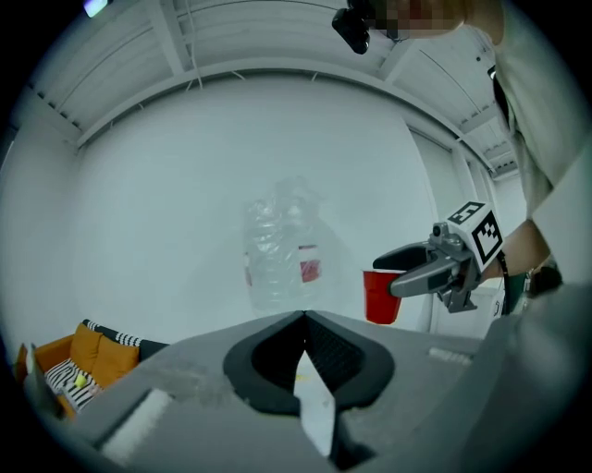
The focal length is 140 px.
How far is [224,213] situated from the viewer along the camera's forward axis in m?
0.682

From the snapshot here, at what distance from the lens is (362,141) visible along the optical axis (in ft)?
2.740

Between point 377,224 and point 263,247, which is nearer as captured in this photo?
point 263,247

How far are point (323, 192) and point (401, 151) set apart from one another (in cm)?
85.3

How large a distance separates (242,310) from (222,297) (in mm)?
129

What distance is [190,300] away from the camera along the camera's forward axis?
61.8 centimetres

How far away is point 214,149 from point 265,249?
2.620ft

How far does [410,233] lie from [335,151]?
0.757 metres

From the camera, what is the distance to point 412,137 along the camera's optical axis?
0.951 metres

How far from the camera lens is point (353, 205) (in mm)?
785

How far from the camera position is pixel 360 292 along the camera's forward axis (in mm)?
749

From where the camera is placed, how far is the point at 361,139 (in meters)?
0.836

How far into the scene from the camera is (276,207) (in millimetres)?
387

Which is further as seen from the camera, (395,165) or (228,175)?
(395,165)

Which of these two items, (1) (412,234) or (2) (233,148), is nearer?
(2) (233,148)

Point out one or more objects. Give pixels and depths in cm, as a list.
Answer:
- cup (382, 295): 16.4 cm

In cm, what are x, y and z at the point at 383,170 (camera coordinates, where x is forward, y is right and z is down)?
(84.0, 58.8, -48.3)

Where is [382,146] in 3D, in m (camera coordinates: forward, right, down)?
(0.861, 0.632, -0.710)
